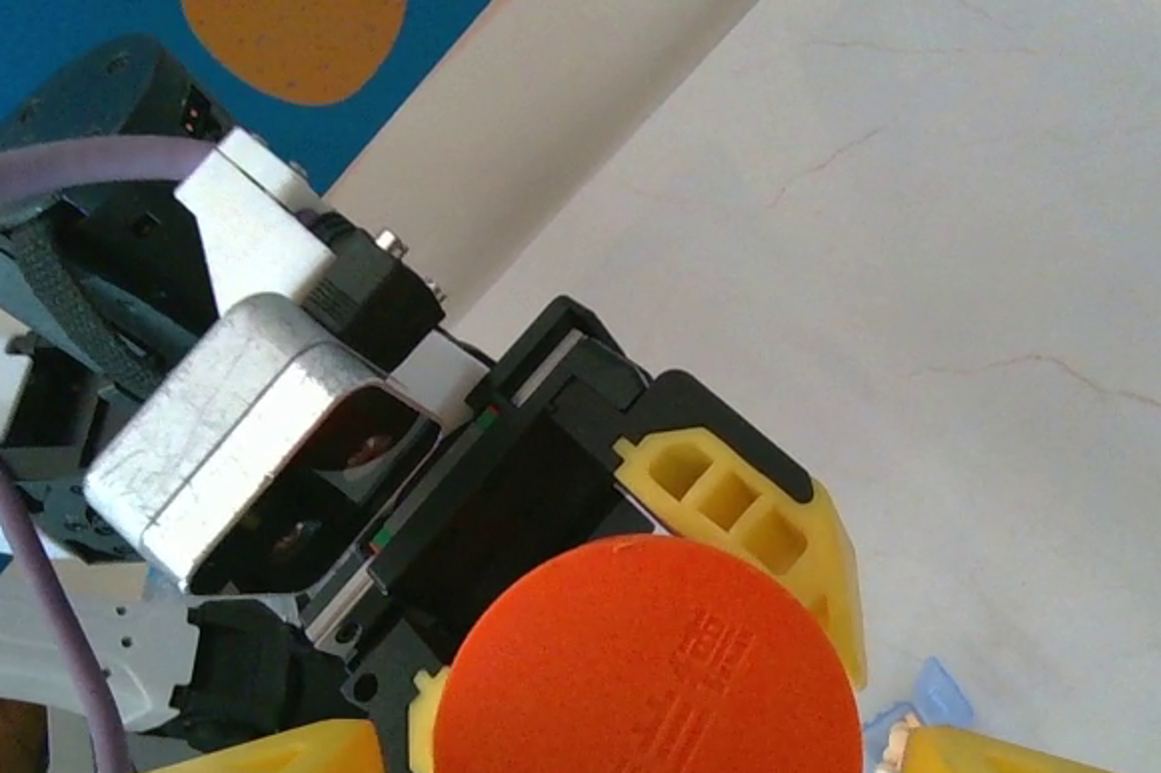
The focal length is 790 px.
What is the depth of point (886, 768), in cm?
34.9
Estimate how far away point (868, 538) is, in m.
0.411
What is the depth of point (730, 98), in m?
0.612
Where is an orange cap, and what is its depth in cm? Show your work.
Pixel: (648, 760)
Opposite edges: (434, 747), (860, 747)
Size in the image = 860 - 434 = 426 px
Physical size ≈ 4.7 cm
Distance = focal length × physical size / size in the image = 790 × 4.7 / 426 = 8.7 cm
